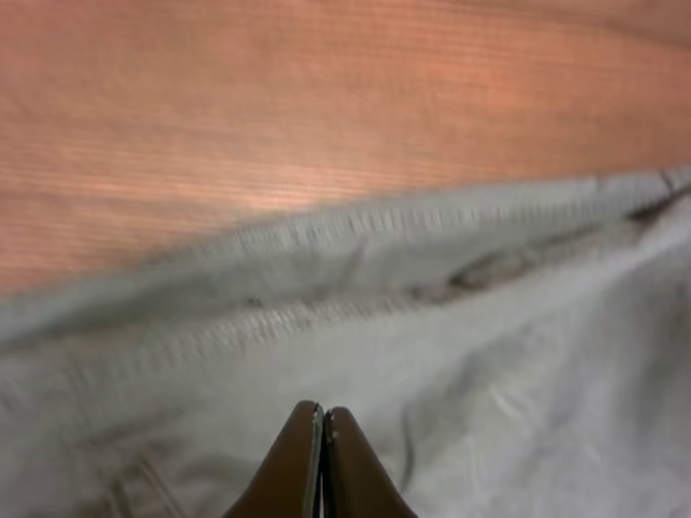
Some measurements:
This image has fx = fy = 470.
pixel (x=49, y=120) or pixel (x=611, y=153) nearer to camera
Answer in JSON. -> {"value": "pixel (x=49, y=120)"}
Which has the larger depth value, pixel (x=408, y=64) or pixel (x=141, y=203)? Answer in JSON. -> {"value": "pixel (x=408, y=64)"}
Figure out whether pixel (x=233, y=189) or pixel (x=577, y=323) is nearer the camera. Answer in JSON. -> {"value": "pixel (x=233, y=189)"}
How far off is pixel (x=497, y=465) from whoever took this picture? I need it in inches. Roughly is fine. Answer in JSON. -> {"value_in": 10}
How long would a straight line from pixel (x=611, y=153) to pixel (x=141, y=203) be? I need it in inches. Roughly is fine. Answer in JSON. -> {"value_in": 12}
